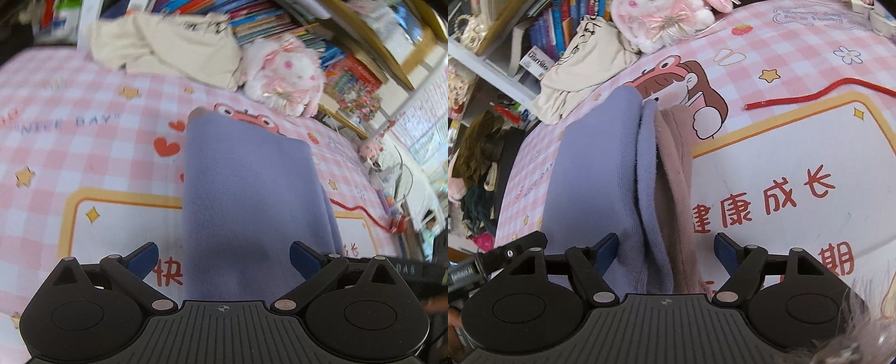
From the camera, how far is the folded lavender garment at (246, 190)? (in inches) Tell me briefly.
7.1 inches, roughly.
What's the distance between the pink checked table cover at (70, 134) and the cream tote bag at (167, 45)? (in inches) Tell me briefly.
Roughly 10.4 inches in a straight line.
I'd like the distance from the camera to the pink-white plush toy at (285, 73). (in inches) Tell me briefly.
I'd estimate 14.4 inches.
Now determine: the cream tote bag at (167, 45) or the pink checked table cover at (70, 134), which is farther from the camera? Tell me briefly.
The cream tote bag is further.
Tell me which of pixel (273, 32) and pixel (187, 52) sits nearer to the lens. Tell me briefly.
The nearer one is pixel (187, 52).
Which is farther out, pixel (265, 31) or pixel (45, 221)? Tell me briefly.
Pixel (265, 31) is more distant.
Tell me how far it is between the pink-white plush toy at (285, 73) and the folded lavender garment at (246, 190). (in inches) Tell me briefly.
Close to 12.7 inches.
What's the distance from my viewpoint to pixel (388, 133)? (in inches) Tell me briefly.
Roughly 36.6 inches.
